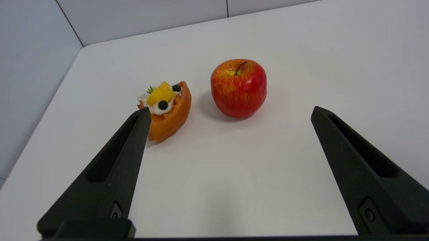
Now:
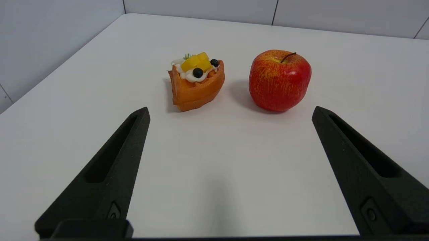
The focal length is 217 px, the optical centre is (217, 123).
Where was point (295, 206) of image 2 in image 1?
[274, 207]
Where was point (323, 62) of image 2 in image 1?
[282, 47]
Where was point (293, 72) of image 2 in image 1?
[248, 81]
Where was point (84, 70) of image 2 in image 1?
[61, 125]
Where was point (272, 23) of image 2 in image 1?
[227, 15]
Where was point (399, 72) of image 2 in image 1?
[354, 36]
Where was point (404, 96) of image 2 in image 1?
[360, 63]
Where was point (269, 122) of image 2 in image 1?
[240, 130]
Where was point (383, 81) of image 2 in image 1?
[340, 51]
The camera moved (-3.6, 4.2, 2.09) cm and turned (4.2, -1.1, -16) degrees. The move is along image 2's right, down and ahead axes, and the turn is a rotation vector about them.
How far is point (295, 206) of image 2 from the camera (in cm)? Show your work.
In image 1: (274, 207)
Lens distortion: small
Without the rotation = (274, 207) rotated by (-4.2, 1.1, 16) degrees = (252, 240)
Shift in x = 252 − 295 = -43 px
Pixels from centre = 252 − 217 = 35 px
Depth = (focal length × move right − pixels from centre × move ahead) / shift = (217 × (-3.6) − 35 × 2.09) / (-43) = (-781.2 − 73.15) / (-43) = -854.35 / (-43) = 19.9 cm
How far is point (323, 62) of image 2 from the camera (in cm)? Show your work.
In image 1: (282, 47)
Lens distortion: small
Without the rotation = (282, 47) rotated by (-4.2, 1.1, 16) degrees = (301, 85)
Shift in y = 85 − 62 = 23 px
Pixels from centre = 85 − 123 = -38 px
Depth = (focal length × move down − pixels from centre × move ahead) / shift = (217 × 4.2 − (-38) × 2.09) / 23 = (911.4 − (-79.42)) / 23 = 990.82 / 23 = 43.1 cm
